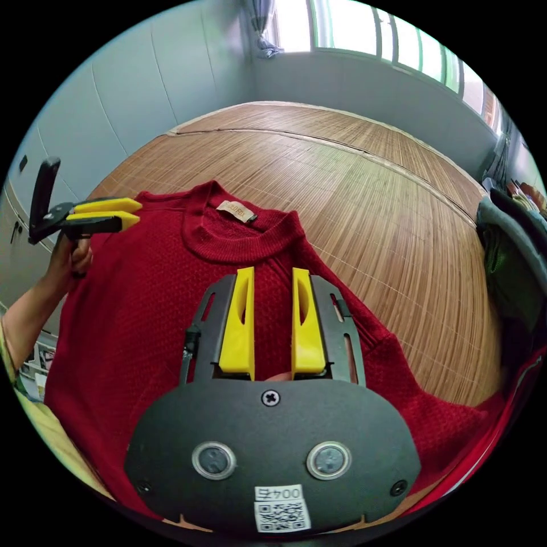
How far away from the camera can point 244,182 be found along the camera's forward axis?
266mm

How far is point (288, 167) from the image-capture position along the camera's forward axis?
0.913ft

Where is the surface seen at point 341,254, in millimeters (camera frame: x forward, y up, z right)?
(193, 30, 84)

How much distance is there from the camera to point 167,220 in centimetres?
22.7

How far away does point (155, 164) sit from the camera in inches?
14.81

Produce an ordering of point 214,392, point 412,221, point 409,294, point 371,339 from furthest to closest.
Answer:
point 412,221 > point 409,294 > point 371,339 > point 214,392

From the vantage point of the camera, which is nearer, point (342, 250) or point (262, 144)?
point (342, 250)

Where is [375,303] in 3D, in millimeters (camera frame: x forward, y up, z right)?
(165, -30, 116)

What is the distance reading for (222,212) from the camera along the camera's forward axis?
0.219 m

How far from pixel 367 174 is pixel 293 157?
168 millimetres

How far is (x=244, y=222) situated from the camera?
206mm

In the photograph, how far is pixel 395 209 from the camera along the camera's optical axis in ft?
0.721

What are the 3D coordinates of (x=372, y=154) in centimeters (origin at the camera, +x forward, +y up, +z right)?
(30.7, 33.4, 26.2)

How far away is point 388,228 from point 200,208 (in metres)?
0.297

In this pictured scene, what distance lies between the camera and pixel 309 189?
0.246 meters

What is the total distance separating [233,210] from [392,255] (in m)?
0.235

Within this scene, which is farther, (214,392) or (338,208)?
(338,208)

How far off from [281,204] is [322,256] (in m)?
0.108

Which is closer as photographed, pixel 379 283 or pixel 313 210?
pixel 379 283

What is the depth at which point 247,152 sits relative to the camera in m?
0.322

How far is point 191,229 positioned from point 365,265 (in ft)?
0.802

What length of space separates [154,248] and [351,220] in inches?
12.01

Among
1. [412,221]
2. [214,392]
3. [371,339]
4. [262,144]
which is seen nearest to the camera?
[214,392]
